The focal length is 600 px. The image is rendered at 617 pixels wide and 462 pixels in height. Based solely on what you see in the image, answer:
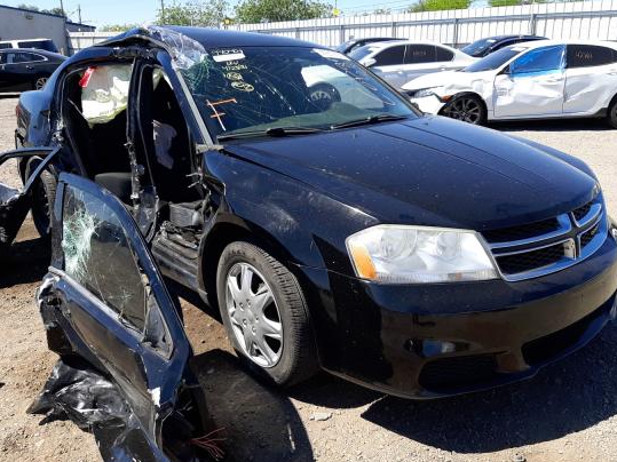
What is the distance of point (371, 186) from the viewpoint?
2592 millimetres

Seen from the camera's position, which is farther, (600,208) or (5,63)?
(5,63)

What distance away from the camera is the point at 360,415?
2.80m

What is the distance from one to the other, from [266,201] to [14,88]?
18801mm

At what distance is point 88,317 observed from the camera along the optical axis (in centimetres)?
263

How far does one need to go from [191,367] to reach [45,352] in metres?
1.72

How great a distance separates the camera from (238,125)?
3.22 m

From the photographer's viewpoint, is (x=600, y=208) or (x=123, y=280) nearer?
(x=123, y=280)

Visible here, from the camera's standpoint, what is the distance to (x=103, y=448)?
2.37 metres

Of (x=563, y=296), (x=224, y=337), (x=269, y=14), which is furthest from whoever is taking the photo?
(x=269, y=14)

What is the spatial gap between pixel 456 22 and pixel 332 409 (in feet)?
79.1

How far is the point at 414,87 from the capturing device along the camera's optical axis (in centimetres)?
1094

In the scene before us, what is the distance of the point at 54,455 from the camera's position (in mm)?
2582

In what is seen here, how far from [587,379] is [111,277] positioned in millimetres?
2359

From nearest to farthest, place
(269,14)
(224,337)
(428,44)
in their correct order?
(224,337) → (428,44) → (269,14)

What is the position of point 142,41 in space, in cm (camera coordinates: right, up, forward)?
(-103, 118, 372)

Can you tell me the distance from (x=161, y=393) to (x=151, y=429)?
0.49ft

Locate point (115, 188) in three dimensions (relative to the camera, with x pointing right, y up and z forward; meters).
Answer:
(-1.43, 0.32, 4.39)

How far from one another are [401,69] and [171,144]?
987 cm

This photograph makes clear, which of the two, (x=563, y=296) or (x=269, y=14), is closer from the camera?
(x=563, y=296)

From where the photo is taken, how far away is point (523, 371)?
248cm

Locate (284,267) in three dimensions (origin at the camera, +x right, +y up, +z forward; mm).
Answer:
(-106, -159, 2625)

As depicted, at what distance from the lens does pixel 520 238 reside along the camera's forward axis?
246 centimetres
